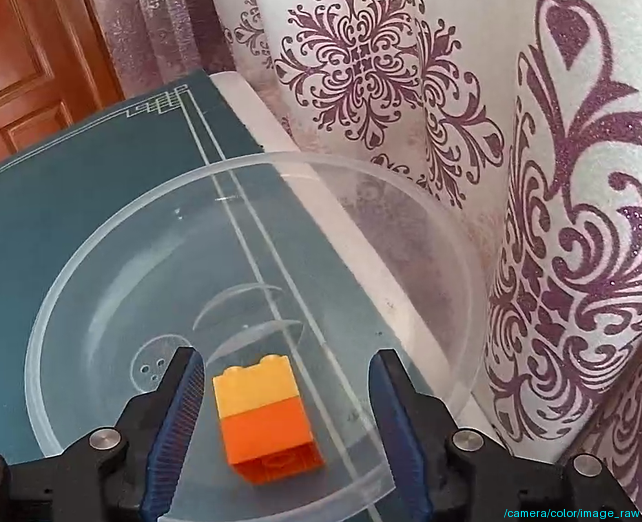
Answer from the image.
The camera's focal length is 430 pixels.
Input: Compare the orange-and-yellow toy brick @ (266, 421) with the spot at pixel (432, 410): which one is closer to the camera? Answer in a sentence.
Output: That's the spot at pixel (432, 410).
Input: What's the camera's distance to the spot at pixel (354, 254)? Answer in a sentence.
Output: It's 0.243 m away.
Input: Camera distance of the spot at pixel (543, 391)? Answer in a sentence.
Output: It's about 0.115 m away.
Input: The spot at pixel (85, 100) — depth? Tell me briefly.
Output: Depth: 0.875 m.
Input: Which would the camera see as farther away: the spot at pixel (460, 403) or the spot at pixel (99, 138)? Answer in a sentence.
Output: It's the spot at pixel (99, 138).
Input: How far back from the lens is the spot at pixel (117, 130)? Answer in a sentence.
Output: The camera is 0.438 m from the spot at pixel (117, 130).
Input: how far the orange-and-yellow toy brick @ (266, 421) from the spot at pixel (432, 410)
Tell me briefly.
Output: Around 0.073 m, point to point.
